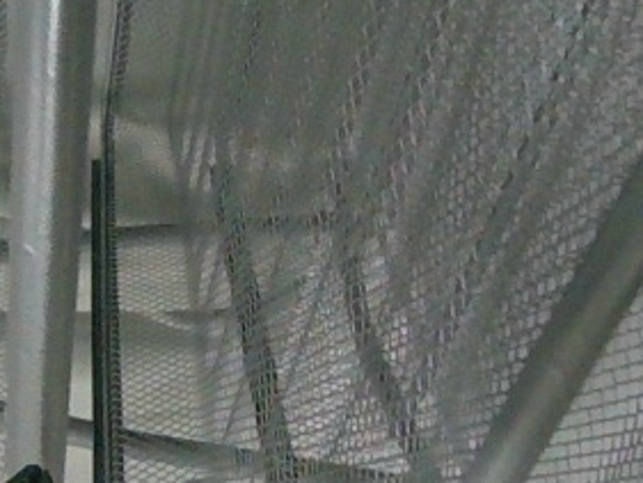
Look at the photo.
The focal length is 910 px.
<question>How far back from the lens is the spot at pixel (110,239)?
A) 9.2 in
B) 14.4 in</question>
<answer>B</answer>
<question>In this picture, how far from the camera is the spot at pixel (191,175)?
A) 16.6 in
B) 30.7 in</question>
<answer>A</answer>
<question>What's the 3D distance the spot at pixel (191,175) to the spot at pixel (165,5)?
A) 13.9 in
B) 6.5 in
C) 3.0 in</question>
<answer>C</answer>
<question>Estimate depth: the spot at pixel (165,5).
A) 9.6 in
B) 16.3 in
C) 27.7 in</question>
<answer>B</answer>
